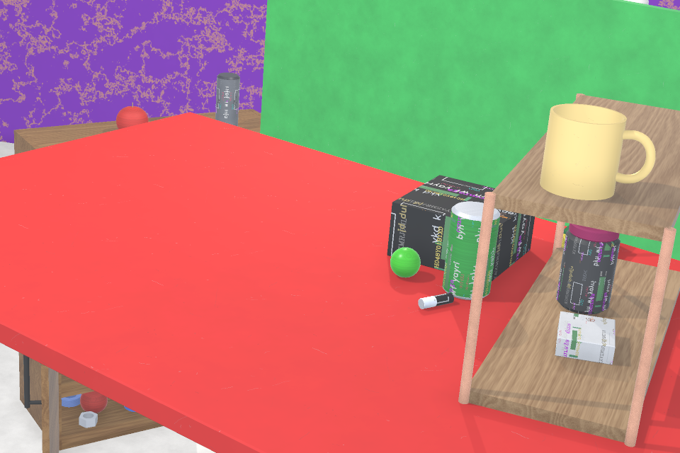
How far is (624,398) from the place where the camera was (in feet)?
4.441

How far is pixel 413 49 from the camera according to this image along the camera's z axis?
2298mm

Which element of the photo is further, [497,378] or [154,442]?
[154,442]

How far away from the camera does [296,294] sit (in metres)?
1.590

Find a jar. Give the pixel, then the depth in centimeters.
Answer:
(587, 269), 153.5 centimeters

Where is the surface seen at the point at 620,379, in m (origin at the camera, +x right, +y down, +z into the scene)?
(0.330, 0.180, 1.397)

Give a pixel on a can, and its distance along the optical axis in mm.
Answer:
[467, 249], 1586 mm

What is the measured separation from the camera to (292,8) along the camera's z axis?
8.048 feet

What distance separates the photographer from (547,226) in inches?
75.33

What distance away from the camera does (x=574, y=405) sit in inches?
52.26

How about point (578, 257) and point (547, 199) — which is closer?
point (547, 199)

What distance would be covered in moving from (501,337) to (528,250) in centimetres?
34.7

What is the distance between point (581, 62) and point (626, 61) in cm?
8.4

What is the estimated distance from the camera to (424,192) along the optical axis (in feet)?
5.776

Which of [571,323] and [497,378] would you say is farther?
[571,323]

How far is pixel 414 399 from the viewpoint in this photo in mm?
1344

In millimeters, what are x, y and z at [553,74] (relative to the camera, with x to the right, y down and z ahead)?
(384, -273, 2129)

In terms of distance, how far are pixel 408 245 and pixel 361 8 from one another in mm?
781

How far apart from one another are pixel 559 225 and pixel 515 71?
493 mm
